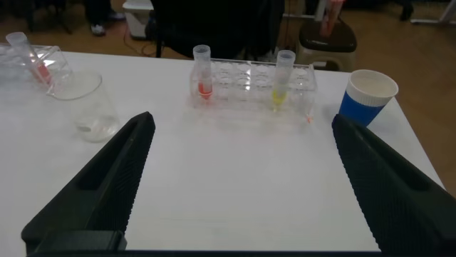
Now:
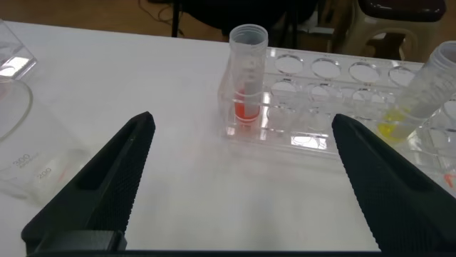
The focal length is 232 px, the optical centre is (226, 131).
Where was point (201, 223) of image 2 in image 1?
[182, 145]
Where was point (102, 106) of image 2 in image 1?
[121, 96]
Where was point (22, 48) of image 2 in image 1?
[65, 65]
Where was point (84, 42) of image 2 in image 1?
[103, 62]
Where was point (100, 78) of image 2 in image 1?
[117, 82]
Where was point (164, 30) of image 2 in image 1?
hidden
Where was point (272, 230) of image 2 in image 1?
[219, 145]
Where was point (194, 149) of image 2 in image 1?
[178, 114]
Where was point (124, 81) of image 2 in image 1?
[133, 83]
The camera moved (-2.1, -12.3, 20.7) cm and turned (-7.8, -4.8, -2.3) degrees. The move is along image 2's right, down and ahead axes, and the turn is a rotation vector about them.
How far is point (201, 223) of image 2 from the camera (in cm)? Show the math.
In image 1: (182, 145)
Lens distortion: small
Corrected for the turn = (182, 145) rotated by (7.8, 4.8, 2.3) degrees = (202, 112)
Disparity in y = 112 - 223 = -111 px
Pixels from centre = 112 - 131 = -19 px
Depth = (focal length × move down - pixels from centre × move ahead) / disparity = (232 × (-12.3) - (-19) × 20.7) / (-111) = (-2853.6 - (-393.3)) / (-111) = -2460.3 / (-111) = 22.2 cm
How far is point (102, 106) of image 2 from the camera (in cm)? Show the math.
In image 1: (121, 96)
Lens distortion: small
Corrected for the turn = (121, 96) rotated by (7.8, 4.8, 2.3) degrees = (143, 61)
Disparity in y = 61 - 106 = -45 px
Pixels from centre = 61 - 131 = -70 px
Depth = (focal length × move down - pixels from centre × move ahead) / disparity = (232 × (-12.3) - (-70) × 20.7) / (-45) = (-2853.6 - (-1449)) / (-45) = -1404.6 / (-45) = 31.2 cm
